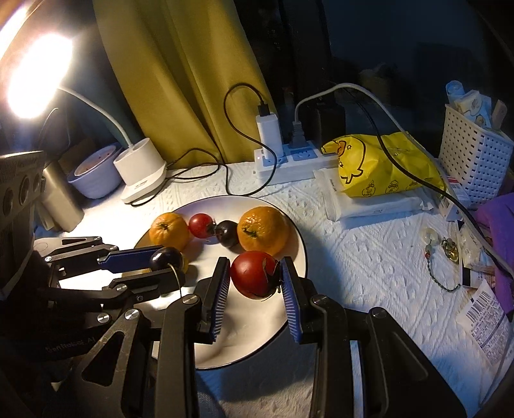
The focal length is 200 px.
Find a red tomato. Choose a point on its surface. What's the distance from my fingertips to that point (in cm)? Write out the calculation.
Where the fingertips would meet: at (256, 265), depth ≈ 12.9 cm
Red tomato: at (253, 273), depth ≈ 10.7 cm
Forward = object depth - fingertip depth = 10.7 - 12.9 = -2.2 cm
Right of the fingertips ≈ -0.2 cm
Down from the fingertips ≈ -0.1 cm
Total distance = √(forward² + right² + down²) = √((-2.2)² + (-0.2)² + (-0.1)²) = 2.2 cm
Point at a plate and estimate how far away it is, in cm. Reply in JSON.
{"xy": [298, 247], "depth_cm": 15.6}
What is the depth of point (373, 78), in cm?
29.6
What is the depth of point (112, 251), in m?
0.126
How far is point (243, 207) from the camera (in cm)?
21.0
